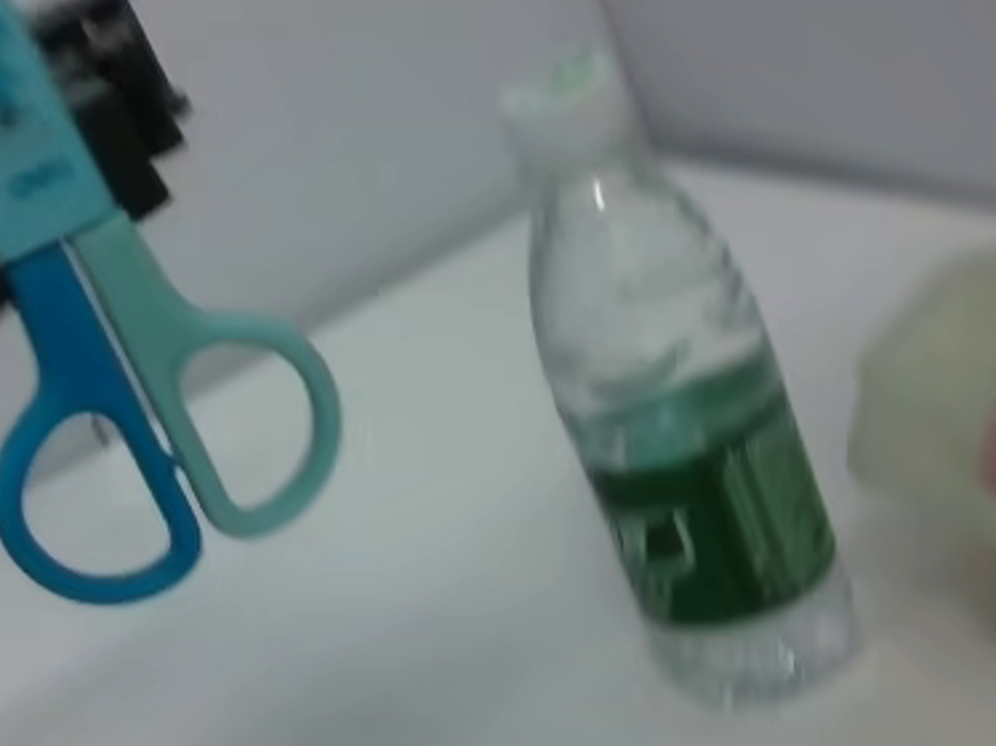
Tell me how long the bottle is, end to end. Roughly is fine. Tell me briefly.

18 cm, roughly.

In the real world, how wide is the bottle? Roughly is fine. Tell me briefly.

Approximately 6 cm.

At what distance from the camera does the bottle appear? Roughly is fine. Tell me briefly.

42 cm or so.

